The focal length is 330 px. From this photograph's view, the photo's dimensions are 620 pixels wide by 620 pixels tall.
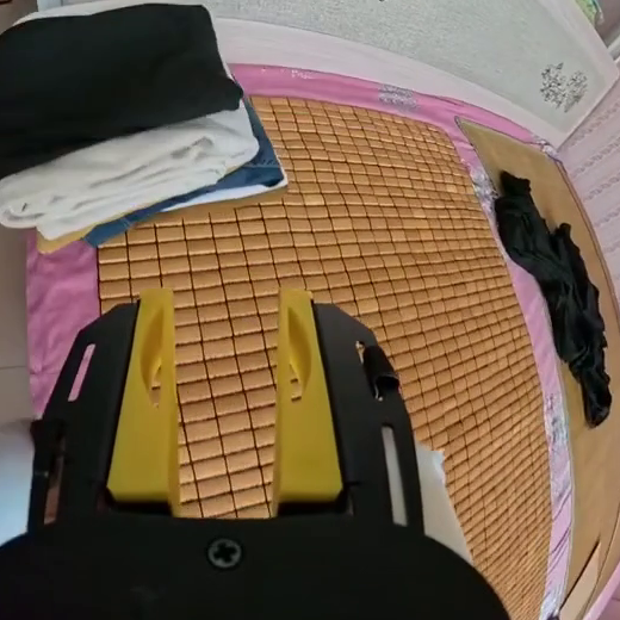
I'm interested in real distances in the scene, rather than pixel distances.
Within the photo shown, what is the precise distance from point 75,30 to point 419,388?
0.63 metres

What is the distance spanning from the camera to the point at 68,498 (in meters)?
0.05

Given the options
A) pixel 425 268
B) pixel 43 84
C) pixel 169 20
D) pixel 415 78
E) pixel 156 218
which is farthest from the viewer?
pixel 415 78

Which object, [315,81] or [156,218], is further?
[315,81]

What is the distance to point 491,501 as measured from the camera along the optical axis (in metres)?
0.51

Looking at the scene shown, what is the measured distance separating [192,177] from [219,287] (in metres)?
0.14

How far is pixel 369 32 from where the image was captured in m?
0.55

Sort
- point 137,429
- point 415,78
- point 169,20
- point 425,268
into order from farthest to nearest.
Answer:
point 415,78 > point 425,268 > point 169,20 > point 137,429

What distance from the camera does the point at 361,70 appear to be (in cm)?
64.1

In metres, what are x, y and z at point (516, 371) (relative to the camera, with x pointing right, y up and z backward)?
(0.420, -0.123, -0.617)

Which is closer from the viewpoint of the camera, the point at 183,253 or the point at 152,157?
the point at 152,157

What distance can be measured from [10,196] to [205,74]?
0.23 metres

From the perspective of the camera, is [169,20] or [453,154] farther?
[453,154]

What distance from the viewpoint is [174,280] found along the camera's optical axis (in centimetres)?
36.6

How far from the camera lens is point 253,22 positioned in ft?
1.49

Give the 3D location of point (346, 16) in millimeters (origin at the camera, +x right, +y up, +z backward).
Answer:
(105, 550, -498)

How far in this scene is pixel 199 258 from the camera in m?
0.39

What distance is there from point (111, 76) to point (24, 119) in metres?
0.09

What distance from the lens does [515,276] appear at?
70.6 cm

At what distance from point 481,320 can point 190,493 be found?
1.818 ft

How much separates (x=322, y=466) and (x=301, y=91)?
0.67 meters

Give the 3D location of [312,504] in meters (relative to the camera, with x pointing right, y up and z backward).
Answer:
(0.002, -0.038, -0.061)

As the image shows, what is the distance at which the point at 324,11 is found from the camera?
475 mm
